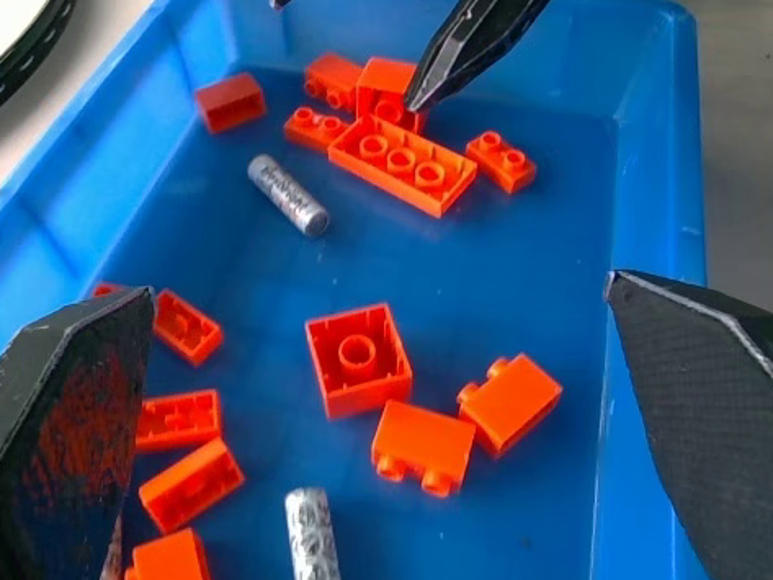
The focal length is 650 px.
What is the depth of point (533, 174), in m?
0.276
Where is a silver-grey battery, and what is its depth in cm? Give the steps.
Position in the image: (312, 544)
Edge pixels: (294, 576), (338, 570)
Apparent span = √((338 − 294)² + (576 − 570)²) = 44 px
True span ≈ 1.3 cm
Depth = focal length × true span / apparent span = 650 × 1.3 / 44 = 19.2 cm
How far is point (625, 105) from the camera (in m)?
0.290
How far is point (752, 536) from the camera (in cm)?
6.8
